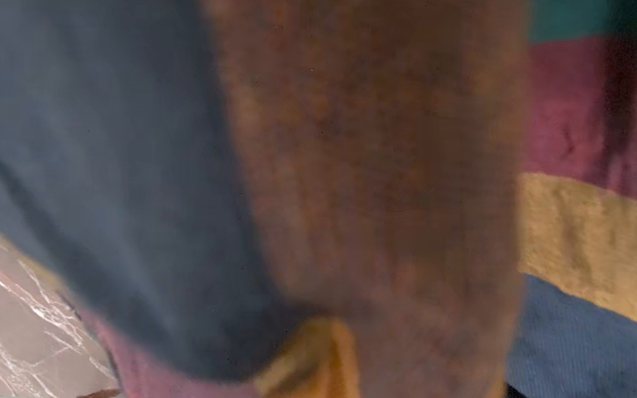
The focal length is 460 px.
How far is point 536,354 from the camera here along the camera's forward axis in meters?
0.159

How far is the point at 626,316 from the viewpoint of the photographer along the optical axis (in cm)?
13.9

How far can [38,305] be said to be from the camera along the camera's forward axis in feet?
1.076

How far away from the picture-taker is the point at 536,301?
146mm

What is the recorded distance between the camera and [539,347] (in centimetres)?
15.7

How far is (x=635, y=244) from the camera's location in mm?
124

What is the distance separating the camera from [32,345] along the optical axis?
36.7 centimetres
